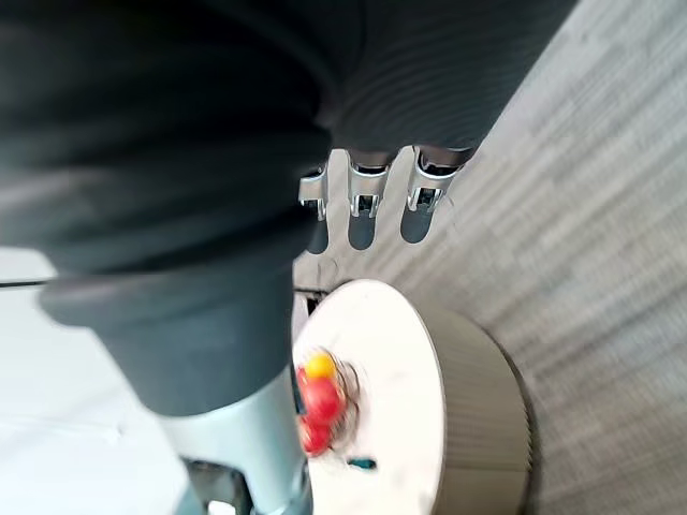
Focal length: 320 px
### Is point x=492, y=234 less than 100 centimetres away from where the picture was taken? Answer yes or no.
yes

### Out of point x=148, y=255 and point x=662, y=237, which one is the farther away? Reply in plain English.
Point x=662, y=237 is the farther one.

### How long would a straight line from point x=492, y=234 to point x=565, y=67 be? Reply in plain English.
Around 40.4 centimetres.

